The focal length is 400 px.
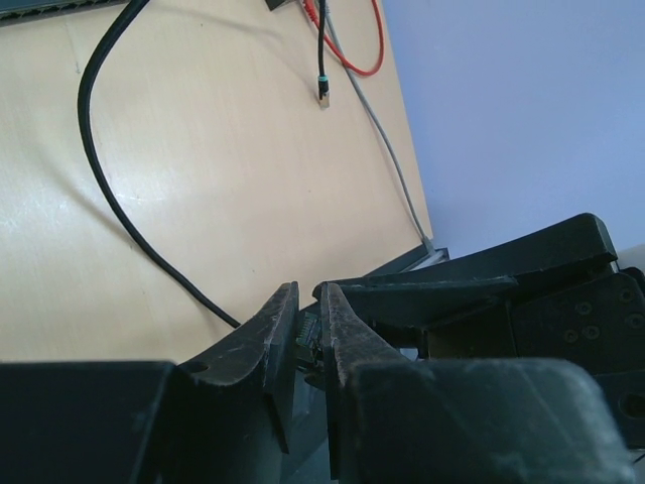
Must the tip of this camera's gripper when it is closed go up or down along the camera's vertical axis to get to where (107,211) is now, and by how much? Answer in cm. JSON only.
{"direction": "up", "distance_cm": 4.4}

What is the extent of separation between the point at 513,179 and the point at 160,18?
59.4 cm

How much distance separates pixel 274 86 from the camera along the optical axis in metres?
0.467

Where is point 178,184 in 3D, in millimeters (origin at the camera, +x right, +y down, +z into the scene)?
(-131, -57, 352)

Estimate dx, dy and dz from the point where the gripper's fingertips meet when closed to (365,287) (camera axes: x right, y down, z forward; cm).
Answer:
(2.3, 0.1, 2.2)

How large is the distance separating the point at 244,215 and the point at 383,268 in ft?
0.916

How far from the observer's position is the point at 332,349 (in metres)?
0.084

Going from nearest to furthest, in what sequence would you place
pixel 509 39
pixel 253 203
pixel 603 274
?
pixel 603 274 → pixel 253 203 → pixel 509 39

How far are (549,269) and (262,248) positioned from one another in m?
0.307

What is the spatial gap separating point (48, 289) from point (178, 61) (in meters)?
0.233

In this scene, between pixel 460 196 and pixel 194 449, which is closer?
pixel 194 449

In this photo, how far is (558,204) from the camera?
2.169 ft

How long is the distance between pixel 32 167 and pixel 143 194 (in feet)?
0.255

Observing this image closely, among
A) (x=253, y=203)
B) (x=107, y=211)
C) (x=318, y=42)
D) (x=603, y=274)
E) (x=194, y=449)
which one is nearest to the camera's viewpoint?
(x=194, y=449)

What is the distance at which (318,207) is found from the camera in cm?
50.7

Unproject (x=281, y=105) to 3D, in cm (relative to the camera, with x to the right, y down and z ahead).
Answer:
(-5.3, -17.1, 47.3)

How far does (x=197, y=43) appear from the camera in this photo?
385 mm

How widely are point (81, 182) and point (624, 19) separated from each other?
0.724 metres

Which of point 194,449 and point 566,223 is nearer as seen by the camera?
point 194,449

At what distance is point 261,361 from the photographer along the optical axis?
0.256 feet

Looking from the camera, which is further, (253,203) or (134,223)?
(253,203)

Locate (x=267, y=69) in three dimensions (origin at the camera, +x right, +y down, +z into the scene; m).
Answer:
(-0.068, -0.210, 0.461)

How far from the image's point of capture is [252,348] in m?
0.086

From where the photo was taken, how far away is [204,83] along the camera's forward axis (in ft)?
1.266

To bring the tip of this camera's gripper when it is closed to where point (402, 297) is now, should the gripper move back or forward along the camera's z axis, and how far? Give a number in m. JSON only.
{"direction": "forward", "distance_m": 0.026}

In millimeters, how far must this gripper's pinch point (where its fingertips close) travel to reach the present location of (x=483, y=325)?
93

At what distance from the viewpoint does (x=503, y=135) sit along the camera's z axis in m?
0.685
